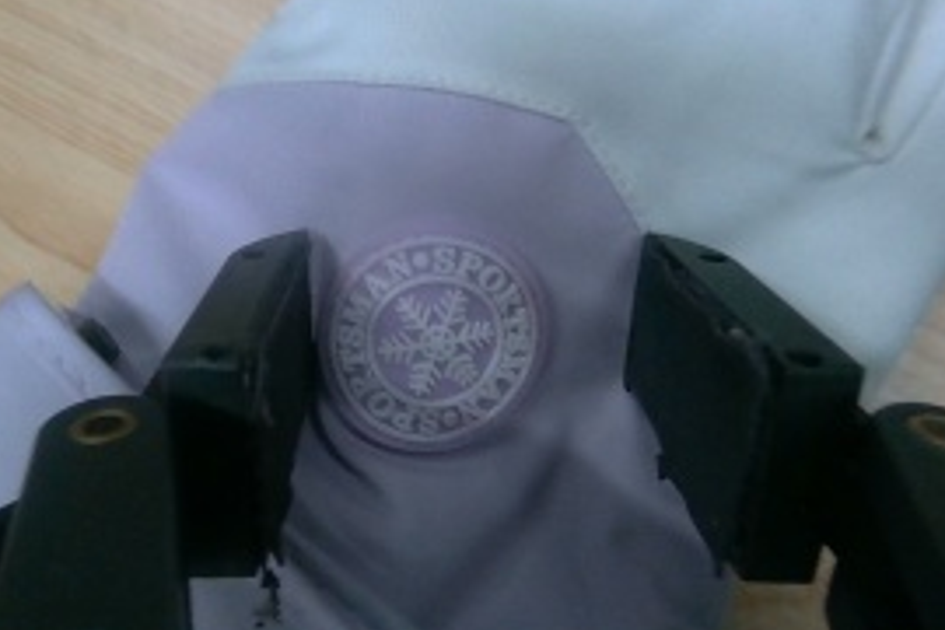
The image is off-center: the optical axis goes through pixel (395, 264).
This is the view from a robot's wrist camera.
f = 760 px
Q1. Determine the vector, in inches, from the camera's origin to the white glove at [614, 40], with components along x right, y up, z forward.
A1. 1.1, 1.2, 3.9

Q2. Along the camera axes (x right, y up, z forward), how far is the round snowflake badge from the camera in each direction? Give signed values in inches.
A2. 0.2, -0.3, 3.7

